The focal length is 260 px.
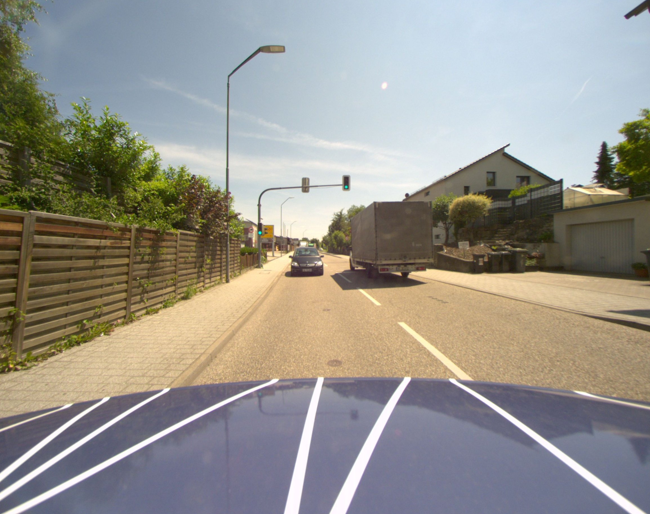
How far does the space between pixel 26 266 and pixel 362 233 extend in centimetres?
1056

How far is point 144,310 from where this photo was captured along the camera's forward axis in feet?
17.5

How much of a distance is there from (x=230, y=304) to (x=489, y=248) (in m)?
13.9

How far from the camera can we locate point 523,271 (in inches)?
464

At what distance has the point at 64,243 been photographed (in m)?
3.42

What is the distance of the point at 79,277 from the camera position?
3722mm

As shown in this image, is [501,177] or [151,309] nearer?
[151,309]

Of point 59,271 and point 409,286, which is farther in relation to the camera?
point 409,286

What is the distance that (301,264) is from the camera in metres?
13.6

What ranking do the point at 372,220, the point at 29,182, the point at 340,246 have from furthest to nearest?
the point at 340,246 → the point at 372,220 → the point at 29,182

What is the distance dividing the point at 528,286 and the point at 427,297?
150 inches

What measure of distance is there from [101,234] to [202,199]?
574 centimetres

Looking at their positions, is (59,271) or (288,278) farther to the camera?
(288,278)

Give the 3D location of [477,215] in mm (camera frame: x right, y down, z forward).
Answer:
(9241, -2506, 15649)

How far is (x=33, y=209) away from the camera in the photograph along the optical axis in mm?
4041

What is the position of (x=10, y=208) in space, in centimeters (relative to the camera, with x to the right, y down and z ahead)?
(-446, -69, 355)

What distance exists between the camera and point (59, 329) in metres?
3.51

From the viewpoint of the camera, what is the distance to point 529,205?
14593mm

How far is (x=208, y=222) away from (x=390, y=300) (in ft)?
20.5

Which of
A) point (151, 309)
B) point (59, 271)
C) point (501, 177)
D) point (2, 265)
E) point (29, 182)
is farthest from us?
point (501, 177)

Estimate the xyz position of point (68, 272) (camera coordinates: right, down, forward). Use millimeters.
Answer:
(-3623, 221, 3571)

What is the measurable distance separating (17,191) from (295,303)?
6055 millimetres

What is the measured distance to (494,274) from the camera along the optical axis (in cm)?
1187
